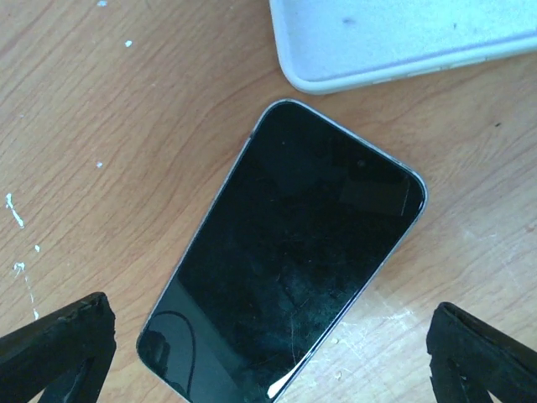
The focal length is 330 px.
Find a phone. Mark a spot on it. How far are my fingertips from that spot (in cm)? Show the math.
Where the fingertips would meet: pixel (273, 311), depth ≈ 9.6 cm
Phone: pixel (312, 209), depth ≈ 13.0 cm
Forward = object depth - fingertip depth = 13.0 - 9.6 = 3.4 cm
Right of the fingertips ≈ 1.6 cm
Down from the fingertips ≈ -2.9 cm
Total distance = sqrt(forward^2 + right^2 + down^2) = sqrt(3.4^2 + 1.6^2 + (-2.9)^2) = 4.7 cm
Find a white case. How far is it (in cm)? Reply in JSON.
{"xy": [338, 45], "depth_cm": 12.5}
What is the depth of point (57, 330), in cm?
7.2
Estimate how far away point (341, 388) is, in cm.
14.5
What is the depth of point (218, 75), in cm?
14.3
